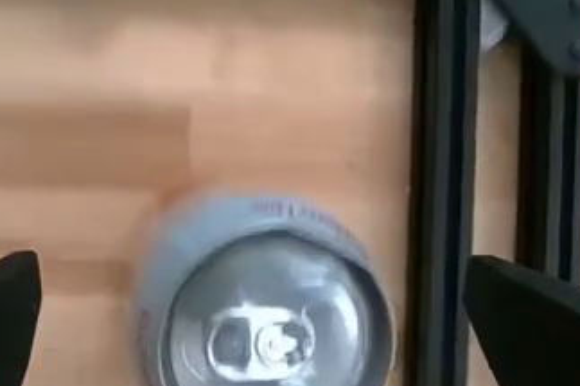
Sorting the image centre and the corner bracket by x descending, which comes first, the centre or the object?
[A] the object [B] the centre
[A]
If a tool sits on the right side of the corner bracket in the camera's view and pushes it sideways, will the corner bracket move away from the gripper?
[A] yes [B] no
[B]
